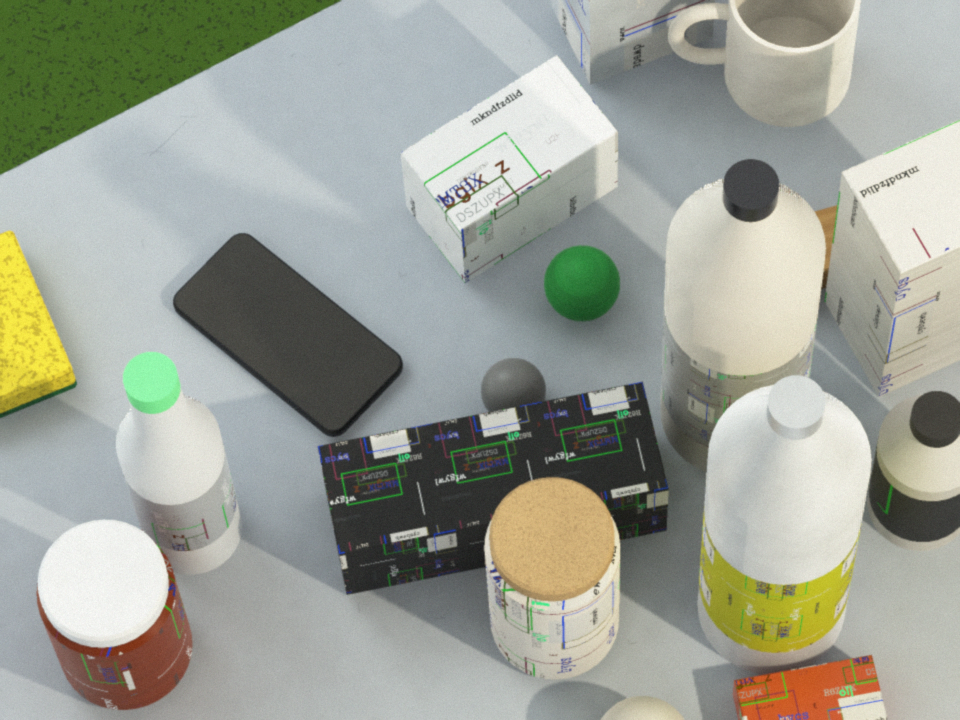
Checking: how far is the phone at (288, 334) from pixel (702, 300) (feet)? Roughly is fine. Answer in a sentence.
The straight-line distance between the phone at (288, 334) and pixel (702, 300) is 1ft.

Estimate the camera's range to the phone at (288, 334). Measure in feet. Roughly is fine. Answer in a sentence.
Seen from the camera, the phone at (288, 334) lies at a depth of 7ft.

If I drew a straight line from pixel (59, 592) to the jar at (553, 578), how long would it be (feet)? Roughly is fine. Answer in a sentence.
Taking depth into account, pixel (59, 592) and the jar at (553, 578) are 1ft apart.

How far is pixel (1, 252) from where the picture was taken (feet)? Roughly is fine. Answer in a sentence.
The distance from the camera to pixel (1, 252) comes out to 8ft.

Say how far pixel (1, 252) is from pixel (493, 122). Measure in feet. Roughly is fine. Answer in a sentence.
From pixel (1, 252) to pixel (493, 122) it is 1ft.

